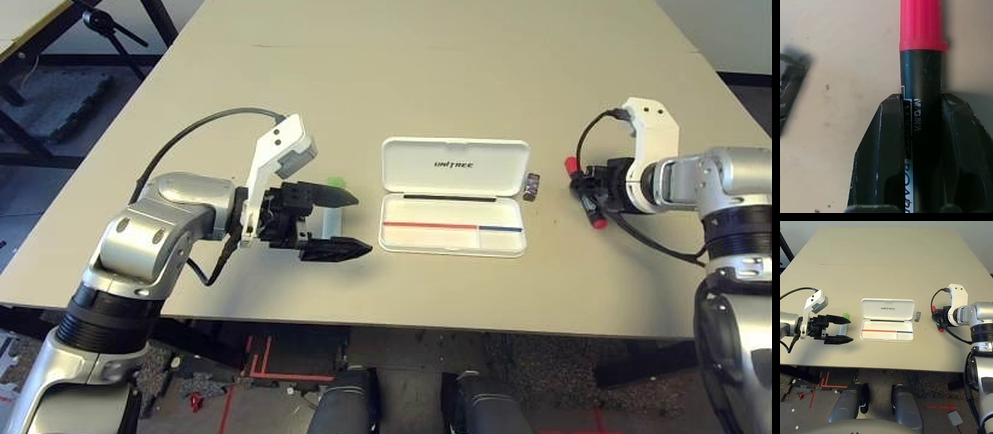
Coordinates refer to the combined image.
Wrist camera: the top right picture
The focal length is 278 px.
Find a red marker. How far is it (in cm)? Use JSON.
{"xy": [921, 10], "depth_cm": 11.1}
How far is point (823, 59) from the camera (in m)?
0.13
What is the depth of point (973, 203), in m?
0.08
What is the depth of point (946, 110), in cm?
10.5
